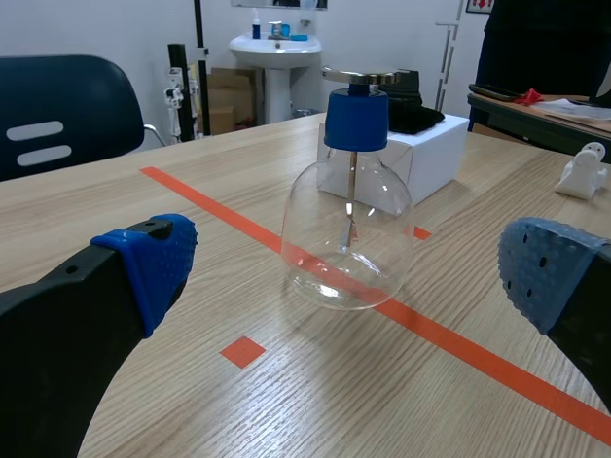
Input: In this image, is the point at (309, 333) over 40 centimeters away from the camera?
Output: No
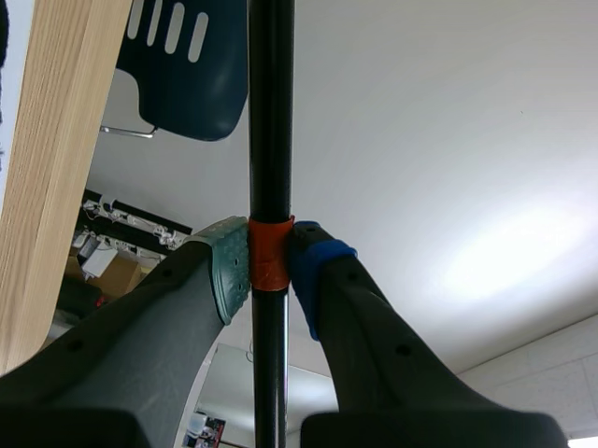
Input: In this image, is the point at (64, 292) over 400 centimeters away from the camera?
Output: No
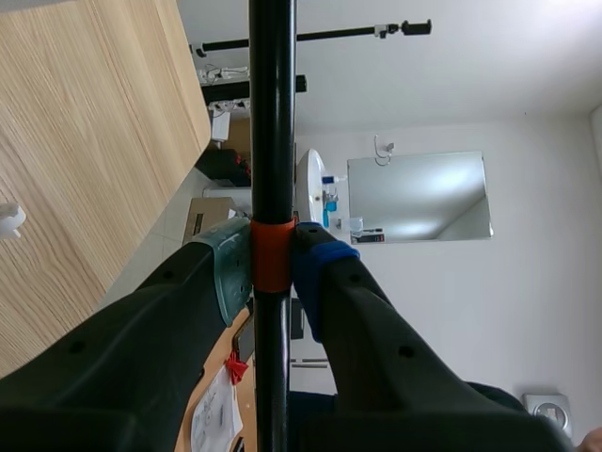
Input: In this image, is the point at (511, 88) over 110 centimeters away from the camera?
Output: Yes
